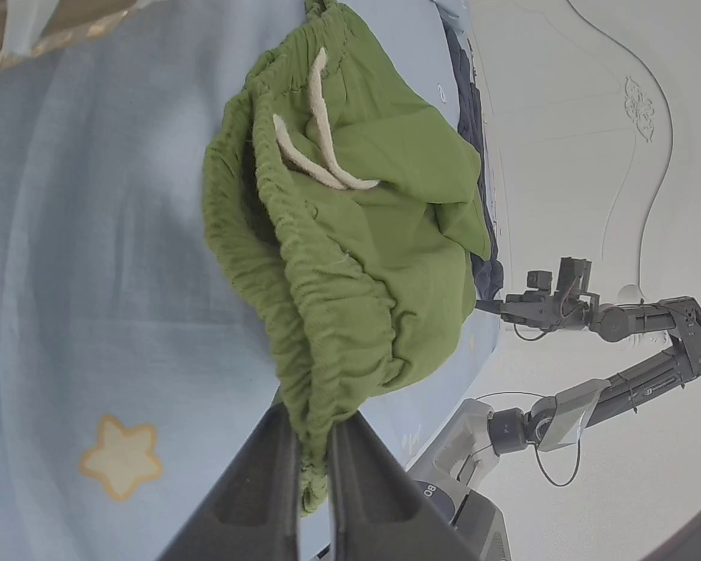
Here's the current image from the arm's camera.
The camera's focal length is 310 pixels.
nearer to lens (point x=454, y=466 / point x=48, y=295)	Point x=48, y=295.
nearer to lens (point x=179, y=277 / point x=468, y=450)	Point x=179, y=277.
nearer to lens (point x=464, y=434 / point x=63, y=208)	Point x=63, y=208.
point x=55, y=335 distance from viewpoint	7.8 cm.
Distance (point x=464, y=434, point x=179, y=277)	56.4 cm.
